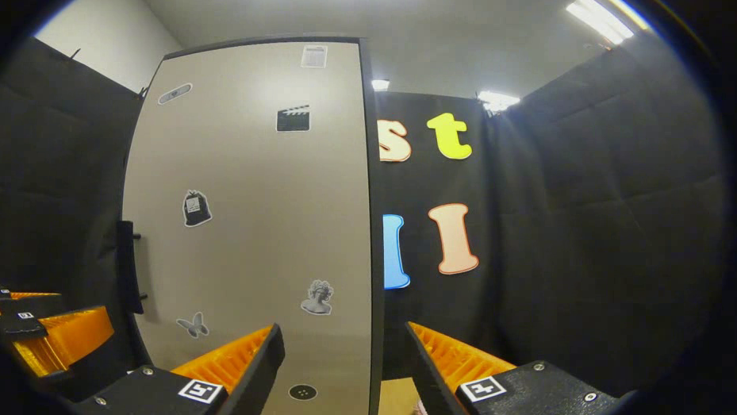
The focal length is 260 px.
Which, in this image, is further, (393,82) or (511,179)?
(393,82)

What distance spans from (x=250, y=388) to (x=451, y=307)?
0.93 metres

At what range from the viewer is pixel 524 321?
2.489 feet

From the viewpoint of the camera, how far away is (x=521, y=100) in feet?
3.10

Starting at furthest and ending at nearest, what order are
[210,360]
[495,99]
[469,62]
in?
[495,99] > [469,62] > [210,360]

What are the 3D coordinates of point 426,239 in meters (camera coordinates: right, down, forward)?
(0.218, 0.133, 0.926)

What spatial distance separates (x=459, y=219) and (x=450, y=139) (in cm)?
43.3

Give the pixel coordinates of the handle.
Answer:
(128,267)

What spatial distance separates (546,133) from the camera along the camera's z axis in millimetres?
817

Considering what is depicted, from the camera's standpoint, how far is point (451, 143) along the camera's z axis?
43.27 inches

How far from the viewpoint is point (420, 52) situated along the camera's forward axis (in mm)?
973

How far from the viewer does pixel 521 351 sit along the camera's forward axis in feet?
2.34

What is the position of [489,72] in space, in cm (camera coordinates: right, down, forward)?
(63.4, -76.9, 101.4)

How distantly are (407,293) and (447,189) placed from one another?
0.49 metres

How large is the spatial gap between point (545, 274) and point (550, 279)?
33 millimetres

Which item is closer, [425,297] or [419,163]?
[425,297]

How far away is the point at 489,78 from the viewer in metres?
1.06

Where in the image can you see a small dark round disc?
(301, 393)

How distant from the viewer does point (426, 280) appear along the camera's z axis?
0.88 m
